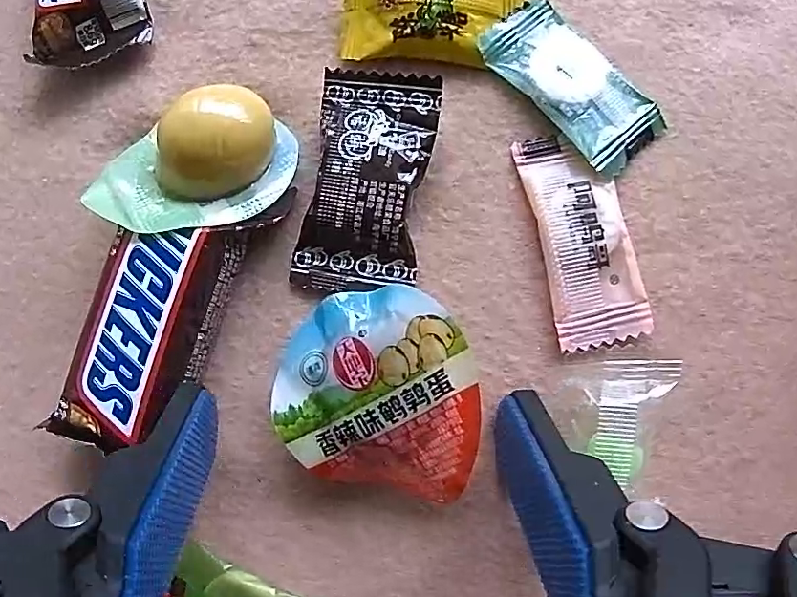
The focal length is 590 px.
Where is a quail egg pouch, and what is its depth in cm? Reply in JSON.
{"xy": [376, 389], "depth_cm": 10.8}
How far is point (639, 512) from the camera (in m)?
0.07
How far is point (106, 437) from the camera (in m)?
0.12
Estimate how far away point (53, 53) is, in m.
0.15
